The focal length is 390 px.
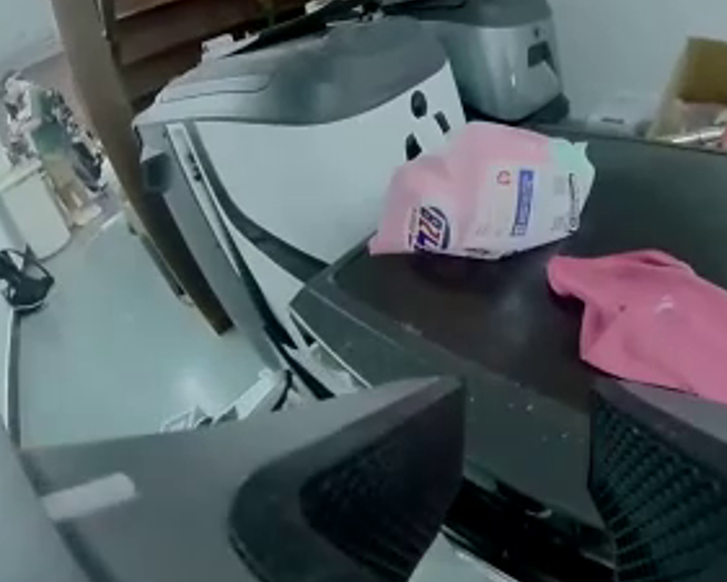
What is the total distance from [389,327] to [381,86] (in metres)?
0.427

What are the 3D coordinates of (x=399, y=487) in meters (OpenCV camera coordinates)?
(0.007, 0.051, 0.103)

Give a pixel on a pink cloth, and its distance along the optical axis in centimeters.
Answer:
(712, 337), 21.7 centimeters

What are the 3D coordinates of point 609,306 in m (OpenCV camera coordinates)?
(0.194, 0.021, 0.278)

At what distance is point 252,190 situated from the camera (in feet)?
2.273

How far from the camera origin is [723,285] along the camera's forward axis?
0.258m

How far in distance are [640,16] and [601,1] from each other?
0.519 feet

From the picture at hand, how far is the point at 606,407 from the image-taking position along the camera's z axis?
0.301ft

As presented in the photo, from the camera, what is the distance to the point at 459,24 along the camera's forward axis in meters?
0.922

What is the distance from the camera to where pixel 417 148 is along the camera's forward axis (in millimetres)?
697

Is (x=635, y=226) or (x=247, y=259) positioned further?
(x=247, y=259)

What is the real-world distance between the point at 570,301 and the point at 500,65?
943 mm

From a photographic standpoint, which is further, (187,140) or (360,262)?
(187,140)

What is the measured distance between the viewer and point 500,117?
1.061 m

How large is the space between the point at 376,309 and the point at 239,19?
1.778 meters

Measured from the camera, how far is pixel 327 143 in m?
0.597

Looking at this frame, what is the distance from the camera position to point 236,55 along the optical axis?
27.53 inches

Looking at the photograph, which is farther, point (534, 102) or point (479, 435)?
point (534, 102)
